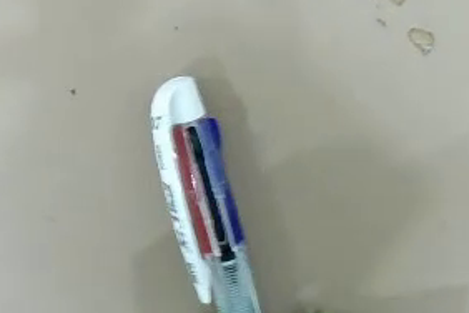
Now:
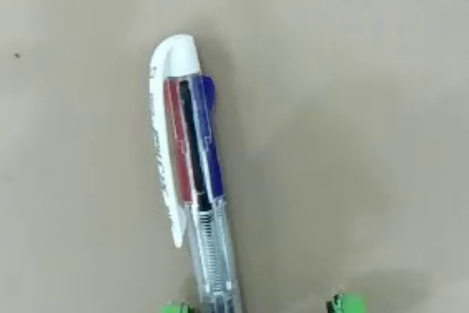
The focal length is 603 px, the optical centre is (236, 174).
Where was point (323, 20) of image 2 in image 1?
[409, 81]
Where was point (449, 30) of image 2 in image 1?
out of view
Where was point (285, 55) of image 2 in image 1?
[366, 115]
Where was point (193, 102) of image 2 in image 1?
moved
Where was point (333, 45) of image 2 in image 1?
[416, 108]
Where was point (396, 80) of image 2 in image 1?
out of view
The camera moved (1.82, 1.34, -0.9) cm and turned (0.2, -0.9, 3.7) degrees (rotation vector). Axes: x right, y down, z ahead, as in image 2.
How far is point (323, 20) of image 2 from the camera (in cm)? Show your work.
In image 1: (409, 81)
Lens distortion: too large to triangulate
Depth by eye ≈ 13.6 cm
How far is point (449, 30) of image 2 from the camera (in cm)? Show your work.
In image 1: out of view, so can't triangulate
Depth by eye ≈ 13.6 cm
